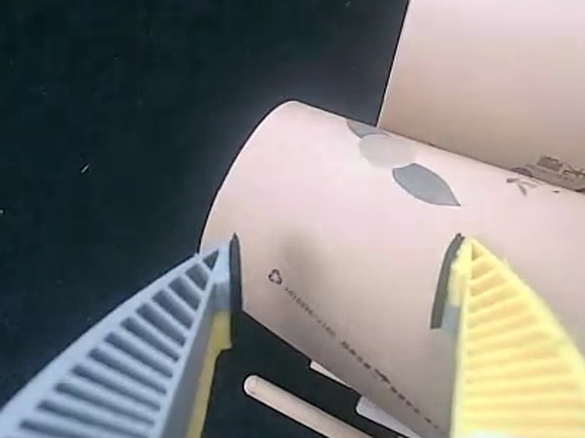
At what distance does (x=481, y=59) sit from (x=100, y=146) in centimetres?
11.4

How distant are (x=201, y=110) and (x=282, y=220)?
0.075 m

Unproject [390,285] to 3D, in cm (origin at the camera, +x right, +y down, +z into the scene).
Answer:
(2.0, 1.3, 13.3)

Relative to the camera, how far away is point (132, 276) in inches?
7.67

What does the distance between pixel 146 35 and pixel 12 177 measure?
0.194ft

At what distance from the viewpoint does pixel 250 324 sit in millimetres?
195

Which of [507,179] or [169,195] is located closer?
[507,179]

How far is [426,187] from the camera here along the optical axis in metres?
0.141

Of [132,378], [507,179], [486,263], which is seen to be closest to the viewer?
[132,378]

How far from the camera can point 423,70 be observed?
159mm

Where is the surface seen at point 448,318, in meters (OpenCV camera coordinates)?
(0.028, 0.018, 0.120)

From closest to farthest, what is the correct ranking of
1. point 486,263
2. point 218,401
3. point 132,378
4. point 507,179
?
point 132,378 → point 486,263 → point 507,179 → point 218,401

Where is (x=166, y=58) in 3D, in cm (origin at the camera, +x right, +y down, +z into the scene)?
(-3.9, -5.0, 20.4)

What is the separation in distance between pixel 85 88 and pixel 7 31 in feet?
0.102

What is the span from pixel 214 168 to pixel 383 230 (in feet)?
0.258

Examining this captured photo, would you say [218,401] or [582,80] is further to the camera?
[218,401]

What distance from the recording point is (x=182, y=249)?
19.6 centimetres

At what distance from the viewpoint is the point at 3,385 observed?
19.0 cm

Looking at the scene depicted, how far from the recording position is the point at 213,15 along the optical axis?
0.206 metres

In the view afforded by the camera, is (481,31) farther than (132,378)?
Yes

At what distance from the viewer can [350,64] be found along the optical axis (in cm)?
20.5

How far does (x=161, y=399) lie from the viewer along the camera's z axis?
92mm

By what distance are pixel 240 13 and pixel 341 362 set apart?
11.7 cm
